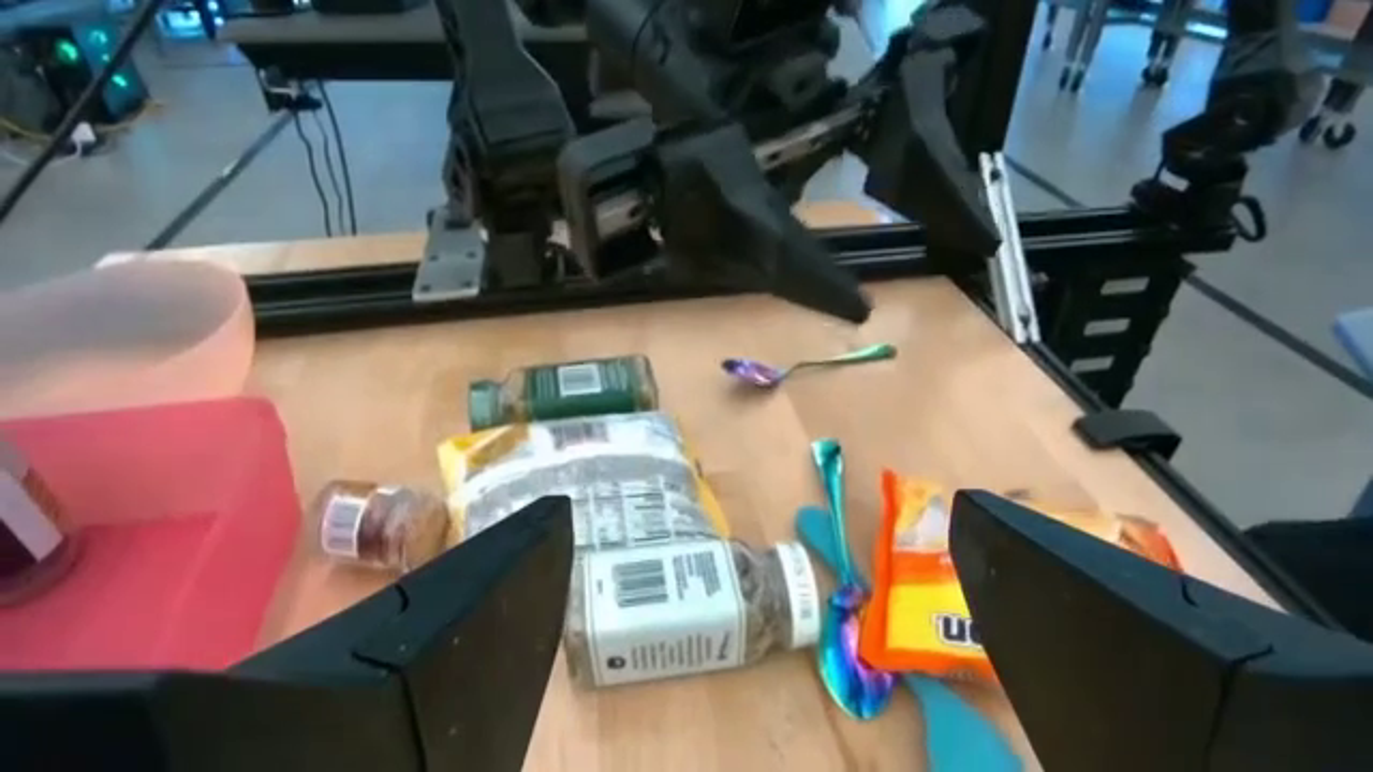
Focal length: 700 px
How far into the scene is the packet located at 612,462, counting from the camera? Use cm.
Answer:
34.3 cm
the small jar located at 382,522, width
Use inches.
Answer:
1.5 in
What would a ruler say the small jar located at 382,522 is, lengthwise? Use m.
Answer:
0.057 m
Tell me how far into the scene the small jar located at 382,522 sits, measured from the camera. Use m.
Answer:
0.329 m
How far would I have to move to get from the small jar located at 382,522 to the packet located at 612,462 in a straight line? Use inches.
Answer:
4.4 in
